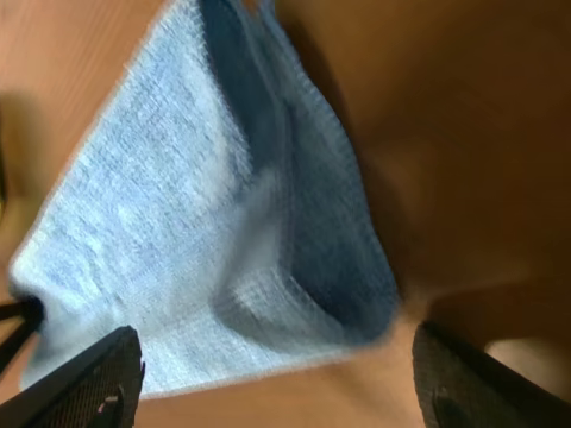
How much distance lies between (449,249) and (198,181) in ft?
0.260

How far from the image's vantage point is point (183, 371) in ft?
0.464

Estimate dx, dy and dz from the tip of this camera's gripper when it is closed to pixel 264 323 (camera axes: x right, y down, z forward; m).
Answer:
(-0.002, -0.007, 0.003)

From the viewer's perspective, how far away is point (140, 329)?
0.168 metres

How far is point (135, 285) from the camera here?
175mm

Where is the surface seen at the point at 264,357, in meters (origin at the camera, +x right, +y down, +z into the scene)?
(-0.006, 0.041, 0.110)

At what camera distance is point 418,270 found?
96 millimetres

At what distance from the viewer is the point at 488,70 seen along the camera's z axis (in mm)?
82

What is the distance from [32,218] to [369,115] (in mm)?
319

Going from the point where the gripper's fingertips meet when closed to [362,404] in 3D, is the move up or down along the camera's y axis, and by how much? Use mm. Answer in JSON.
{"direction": "down", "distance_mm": 20}

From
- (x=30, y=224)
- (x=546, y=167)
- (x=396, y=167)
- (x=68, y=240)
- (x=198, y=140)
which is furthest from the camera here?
(x=30, y=224)

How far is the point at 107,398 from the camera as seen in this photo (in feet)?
0.265

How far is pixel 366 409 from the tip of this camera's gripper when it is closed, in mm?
37

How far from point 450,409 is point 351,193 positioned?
0.178ft

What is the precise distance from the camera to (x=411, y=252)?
0.097 m

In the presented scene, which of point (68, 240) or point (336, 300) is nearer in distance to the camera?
point (336, 300)

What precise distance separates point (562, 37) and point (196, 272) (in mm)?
118

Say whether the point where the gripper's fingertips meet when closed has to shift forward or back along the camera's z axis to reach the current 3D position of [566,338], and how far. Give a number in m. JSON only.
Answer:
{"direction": "back", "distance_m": 0.018}

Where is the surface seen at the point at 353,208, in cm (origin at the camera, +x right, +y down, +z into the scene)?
(1.8, -0.1, 10.5)

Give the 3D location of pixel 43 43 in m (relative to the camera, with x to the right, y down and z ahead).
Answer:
(-0.171, -0.121, 0.263)

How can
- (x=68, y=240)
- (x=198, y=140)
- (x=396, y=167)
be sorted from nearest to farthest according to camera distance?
1. (x=396, y=167)
2. (x=198, y=140)
3. (x=68, y=240)

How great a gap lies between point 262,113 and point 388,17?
0.040 meters

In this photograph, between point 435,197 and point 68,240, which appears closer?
point 435,197

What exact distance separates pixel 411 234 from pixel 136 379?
77mm

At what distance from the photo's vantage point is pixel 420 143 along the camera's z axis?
0.305ft

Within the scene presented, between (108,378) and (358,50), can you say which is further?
(358,50)

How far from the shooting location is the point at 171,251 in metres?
0.150
